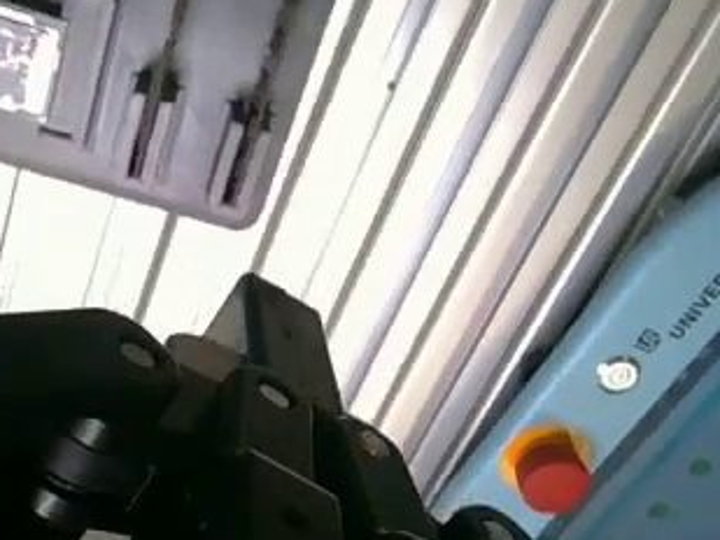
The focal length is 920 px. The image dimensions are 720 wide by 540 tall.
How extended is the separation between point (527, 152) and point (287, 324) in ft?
0.80

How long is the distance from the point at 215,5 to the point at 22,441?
0.26 meters

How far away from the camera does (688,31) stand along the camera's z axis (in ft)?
1.19

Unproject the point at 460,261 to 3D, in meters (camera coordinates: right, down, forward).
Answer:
(0.040, -0.002, 0.393)

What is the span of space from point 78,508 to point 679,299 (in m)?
0.31

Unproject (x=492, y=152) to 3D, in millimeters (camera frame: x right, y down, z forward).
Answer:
(50, -45, 374)

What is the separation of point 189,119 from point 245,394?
246 mm

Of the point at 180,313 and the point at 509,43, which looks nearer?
the point at 509,43

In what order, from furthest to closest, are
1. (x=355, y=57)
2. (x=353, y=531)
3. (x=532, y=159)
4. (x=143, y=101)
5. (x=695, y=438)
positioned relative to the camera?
1. (x=695, y=438)
2. (x=532, y=159)
3. (x=355, y=57)
4. (x=143, y=101)
5. (x=353, y=531)

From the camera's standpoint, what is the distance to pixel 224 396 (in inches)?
4.54

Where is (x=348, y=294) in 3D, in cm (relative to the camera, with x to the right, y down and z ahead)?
(-0.6, 1.1, 39.4)

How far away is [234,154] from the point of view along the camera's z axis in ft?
1.09

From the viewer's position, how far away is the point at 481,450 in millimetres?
404

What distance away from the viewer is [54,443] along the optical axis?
3.88 inches

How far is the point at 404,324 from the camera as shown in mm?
403

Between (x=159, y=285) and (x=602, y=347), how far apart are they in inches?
7.11

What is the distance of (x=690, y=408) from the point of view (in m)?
0.40

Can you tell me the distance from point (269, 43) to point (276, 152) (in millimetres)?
42

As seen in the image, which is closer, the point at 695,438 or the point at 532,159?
the point at 532,159

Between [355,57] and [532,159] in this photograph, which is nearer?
[355,57]

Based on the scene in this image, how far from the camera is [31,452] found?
9.8 centimetres

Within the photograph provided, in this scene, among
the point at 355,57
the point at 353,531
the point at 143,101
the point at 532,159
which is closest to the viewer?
the point at 353,531

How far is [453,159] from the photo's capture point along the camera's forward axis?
37.3cm
